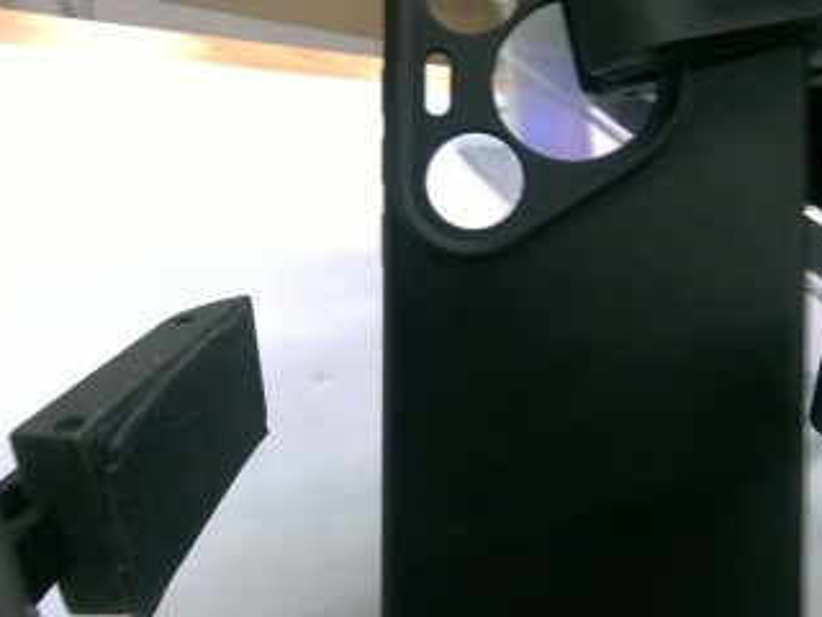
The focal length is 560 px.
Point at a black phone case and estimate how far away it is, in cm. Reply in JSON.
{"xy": [592, 327], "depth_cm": 10.1}
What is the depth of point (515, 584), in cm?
10.5
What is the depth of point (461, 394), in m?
0.10
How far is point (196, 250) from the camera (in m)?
0.22
